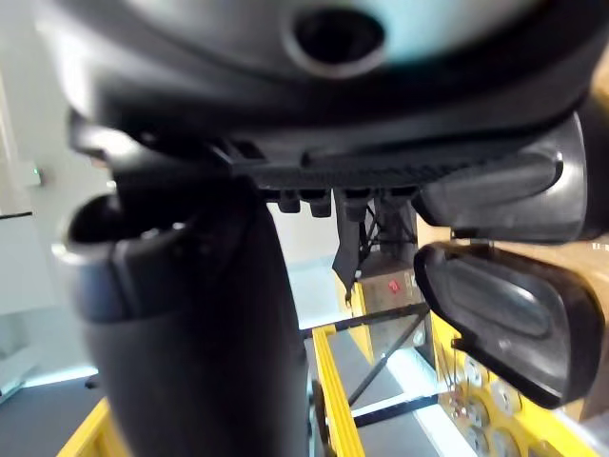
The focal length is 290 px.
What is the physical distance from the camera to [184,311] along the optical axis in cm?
4.7

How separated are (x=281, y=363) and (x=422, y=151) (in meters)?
0.055

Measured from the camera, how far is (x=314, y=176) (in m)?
0.069

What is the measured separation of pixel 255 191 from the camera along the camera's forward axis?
0.063 meters

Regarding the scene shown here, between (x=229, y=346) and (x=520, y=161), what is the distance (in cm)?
34.8

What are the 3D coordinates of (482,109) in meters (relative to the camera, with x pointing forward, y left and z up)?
(0.050, -0.030, 0.022)

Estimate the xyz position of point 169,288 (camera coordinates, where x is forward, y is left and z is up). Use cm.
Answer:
(4.5, 2.2, -0.9)

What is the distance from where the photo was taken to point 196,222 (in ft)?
0.158

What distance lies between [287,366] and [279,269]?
0.074 feet

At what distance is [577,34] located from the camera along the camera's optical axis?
4.3cm

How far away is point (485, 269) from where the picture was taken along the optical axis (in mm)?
384

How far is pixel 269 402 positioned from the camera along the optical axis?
0.063 meters

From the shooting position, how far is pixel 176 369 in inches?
1.94

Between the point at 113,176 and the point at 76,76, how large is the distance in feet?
0.054

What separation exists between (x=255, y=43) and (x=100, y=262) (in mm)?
39

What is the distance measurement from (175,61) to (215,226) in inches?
1.02

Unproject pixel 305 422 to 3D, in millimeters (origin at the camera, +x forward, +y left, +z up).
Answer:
(76, 1, -50)

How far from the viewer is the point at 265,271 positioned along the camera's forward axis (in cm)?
6.1
